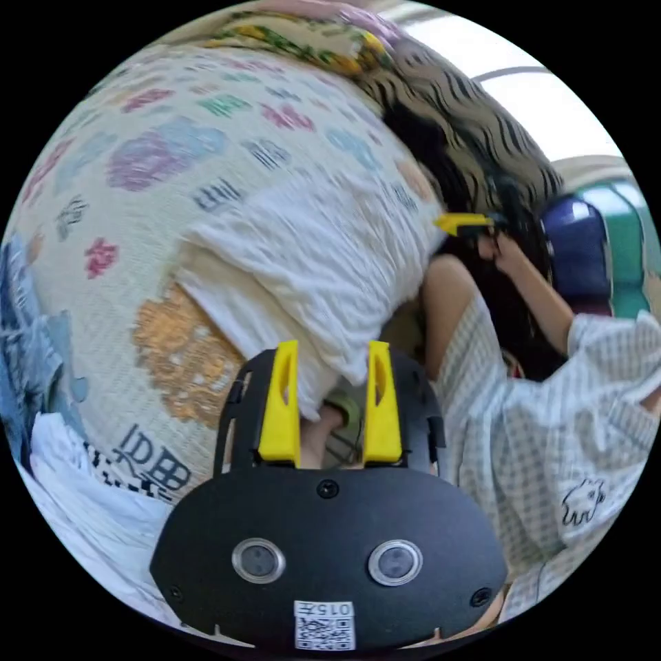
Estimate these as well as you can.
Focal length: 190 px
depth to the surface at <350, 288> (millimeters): 267
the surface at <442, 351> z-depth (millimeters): 383
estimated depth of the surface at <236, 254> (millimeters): 181
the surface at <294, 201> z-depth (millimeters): 226
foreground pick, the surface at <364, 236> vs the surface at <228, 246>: surface at <228, 246>
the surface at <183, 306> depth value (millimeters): 156
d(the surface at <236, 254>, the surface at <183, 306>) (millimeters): 77
